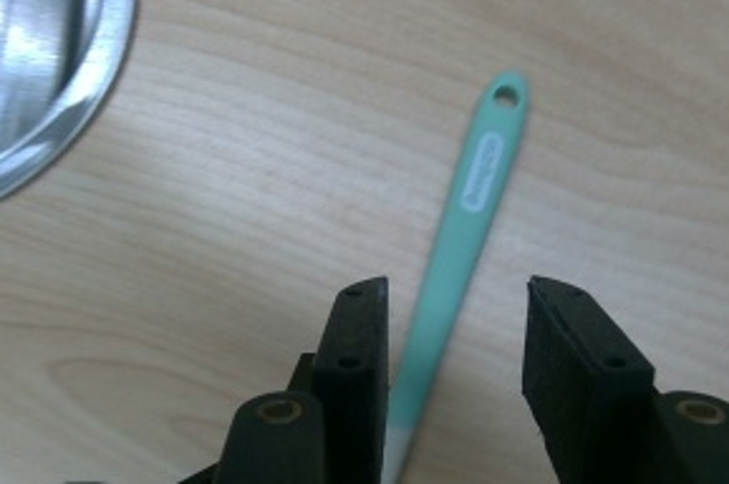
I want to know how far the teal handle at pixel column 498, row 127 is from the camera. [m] 0.162m.
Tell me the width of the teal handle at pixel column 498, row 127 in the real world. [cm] My estimate is 1.3cm.
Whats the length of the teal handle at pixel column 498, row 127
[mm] Probably 110mm.
